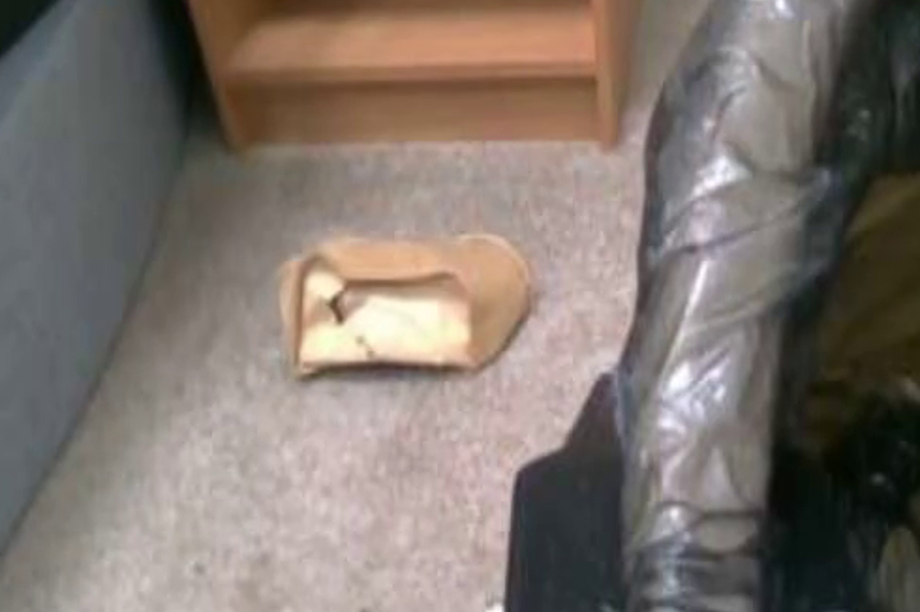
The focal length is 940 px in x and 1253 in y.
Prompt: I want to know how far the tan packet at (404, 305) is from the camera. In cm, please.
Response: Somewhere near 73.7 cm.

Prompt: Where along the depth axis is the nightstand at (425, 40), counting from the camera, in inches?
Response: Roughly 37.2 in from the viewpoint.

